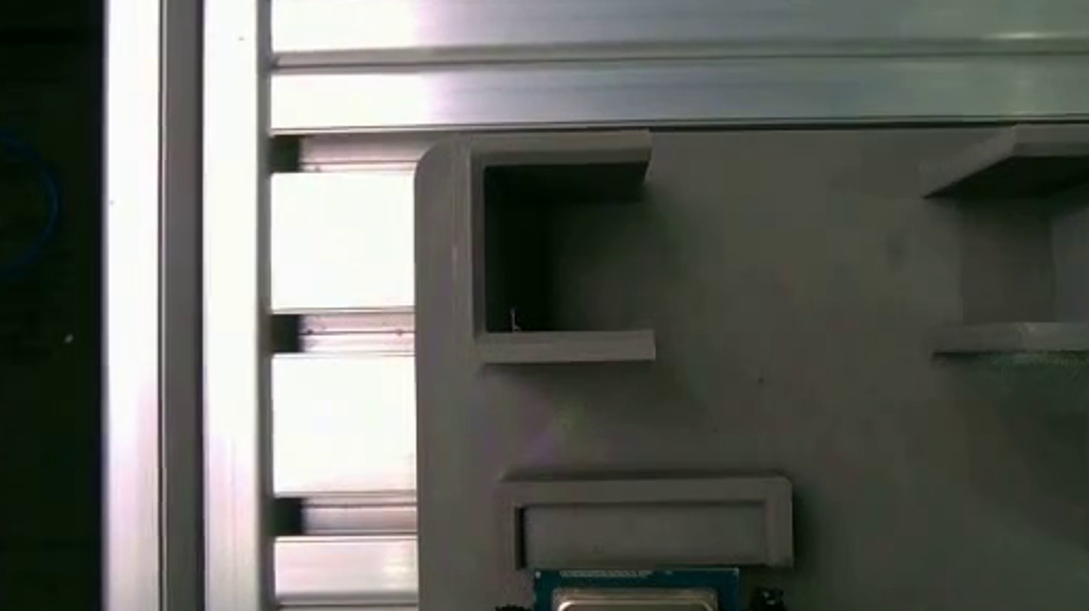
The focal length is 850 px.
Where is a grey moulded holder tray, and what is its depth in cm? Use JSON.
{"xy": [1083, 221], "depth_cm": 16.5}
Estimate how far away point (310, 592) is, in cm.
18.5
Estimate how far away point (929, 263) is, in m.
0.179
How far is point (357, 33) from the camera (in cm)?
19.0
